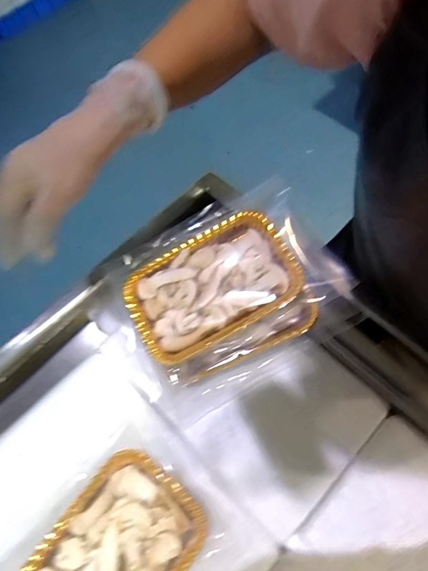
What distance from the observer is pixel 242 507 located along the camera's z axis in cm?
37.9

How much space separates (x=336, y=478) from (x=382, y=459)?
5.3 centimetres

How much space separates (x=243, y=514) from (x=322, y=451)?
0.345 ft

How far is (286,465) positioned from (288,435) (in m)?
0.030

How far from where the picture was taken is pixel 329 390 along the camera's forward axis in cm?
41.8

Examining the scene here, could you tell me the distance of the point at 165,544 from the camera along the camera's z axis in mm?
358

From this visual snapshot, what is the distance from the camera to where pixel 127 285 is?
43.5 cm

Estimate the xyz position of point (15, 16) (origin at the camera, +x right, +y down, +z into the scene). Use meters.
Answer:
(-1.162, -1.579, 2.175)

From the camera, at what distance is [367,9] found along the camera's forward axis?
23.7 centimetres

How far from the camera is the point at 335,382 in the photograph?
42.0 centimetres

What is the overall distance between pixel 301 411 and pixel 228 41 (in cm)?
37.7

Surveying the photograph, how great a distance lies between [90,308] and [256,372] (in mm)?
236

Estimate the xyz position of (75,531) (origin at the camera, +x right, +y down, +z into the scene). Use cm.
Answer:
(-13.9, 24.6, 37.1)

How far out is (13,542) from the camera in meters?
0.380

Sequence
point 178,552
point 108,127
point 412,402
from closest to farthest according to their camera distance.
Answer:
point 108,127, point 178,552, point 412,402

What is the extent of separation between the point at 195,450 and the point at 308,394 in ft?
0.460

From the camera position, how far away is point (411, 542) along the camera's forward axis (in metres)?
0.359

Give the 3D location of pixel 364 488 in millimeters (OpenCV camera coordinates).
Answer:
(154, 208, 380)

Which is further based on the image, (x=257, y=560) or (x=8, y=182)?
(x=257, y=560)

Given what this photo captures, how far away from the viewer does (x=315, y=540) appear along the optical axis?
0.366m

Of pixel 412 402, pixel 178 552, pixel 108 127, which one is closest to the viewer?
pixel 108 127

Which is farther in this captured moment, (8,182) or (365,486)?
(365,486)

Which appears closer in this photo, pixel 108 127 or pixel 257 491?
pixel 108 127
